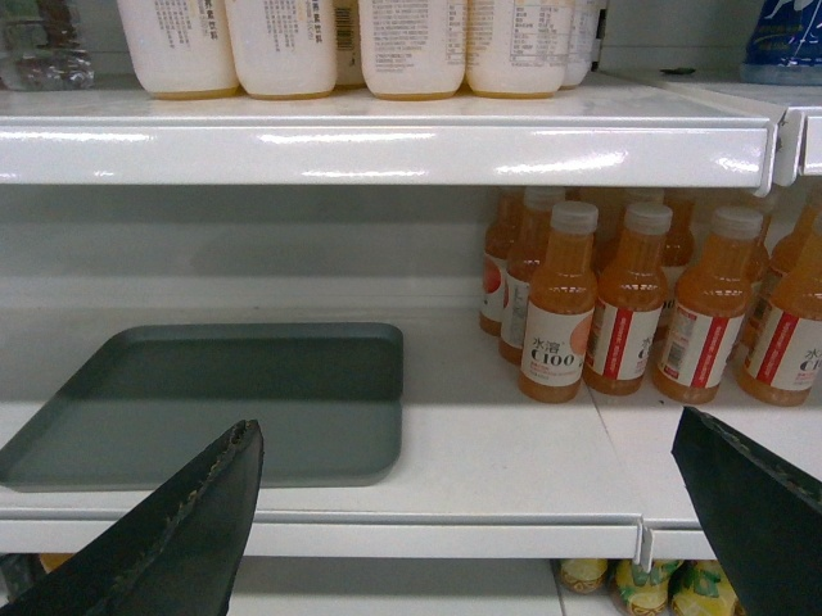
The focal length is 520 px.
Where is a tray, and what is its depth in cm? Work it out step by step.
Location: (341, 398)
Opposite edges: (40, 409), (399, 402)
Size in pixels = sqrt((399 - 40)**2 + (409 - 402)**2) = 359 px
Physical size ~ 34.5 cm
Distance = focal length * physical size / size in pixels = 520 * 34.5 / 359 = 50.0 cm
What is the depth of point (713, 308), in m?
0.47
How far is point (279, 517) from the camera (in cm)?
39.7
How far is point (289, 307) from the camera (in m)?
0.69
